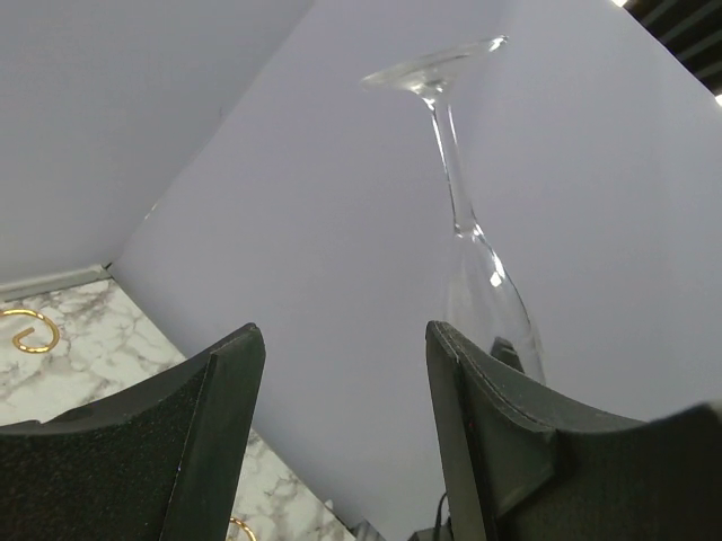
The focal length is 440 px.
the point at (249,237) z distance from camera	85 cm
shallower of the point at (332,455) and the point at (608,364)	the point at (608,364)
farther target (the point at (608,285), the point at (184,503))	the point at (608,285)
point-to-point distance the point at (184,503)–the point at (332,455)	86 cm
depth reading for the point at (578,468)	5 cm
